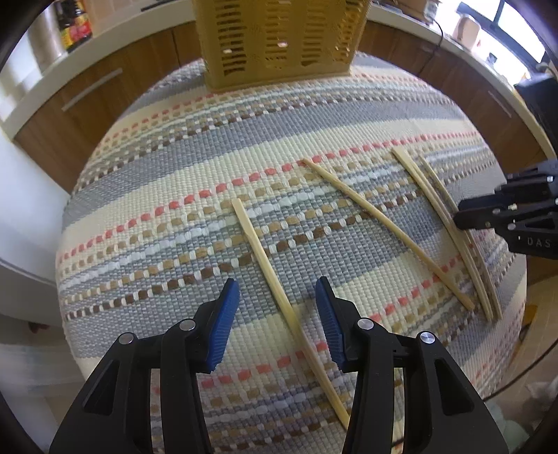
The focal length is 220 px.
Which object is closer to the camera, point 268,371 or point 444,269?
point 268,371

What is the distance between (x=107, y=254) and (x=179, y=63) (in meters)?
0.355

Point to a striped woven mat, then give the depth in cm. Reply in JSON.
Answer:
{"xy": [244, 147], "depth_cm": 16.3}

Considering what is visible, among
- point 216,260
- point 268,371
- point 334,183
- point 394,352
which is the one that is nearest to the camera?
point 394,352

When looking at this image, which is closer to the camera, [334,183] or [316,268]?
[316,268]

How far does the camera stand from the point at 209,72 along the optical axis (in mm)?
167

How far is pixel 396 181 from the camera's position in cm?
15.9

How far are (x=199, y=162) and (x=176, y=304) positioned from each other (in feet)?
0.352

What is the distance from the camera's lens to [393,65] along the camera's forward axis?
249 millimetres

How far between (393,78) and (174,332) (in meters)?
0.380

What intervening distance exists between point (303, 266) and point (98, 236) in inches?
6.52

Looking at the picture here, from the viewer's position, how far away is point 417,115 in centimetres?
19.9

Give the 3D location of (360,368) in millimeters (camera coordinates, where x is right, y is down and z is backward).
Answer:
(29, 49, -62)

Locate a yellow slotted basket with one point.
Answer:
[279, 38]

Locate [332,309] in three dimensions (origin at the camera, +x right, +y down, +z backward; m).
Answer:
(0.024, 0.034, -0.088)

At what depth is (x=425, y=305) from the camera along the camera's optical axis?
12.4 cm

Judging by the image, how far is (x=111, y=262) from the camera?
0.411ft

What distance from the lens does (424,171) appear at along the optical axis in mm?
166

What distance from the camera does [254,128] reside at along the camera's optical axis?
170mm
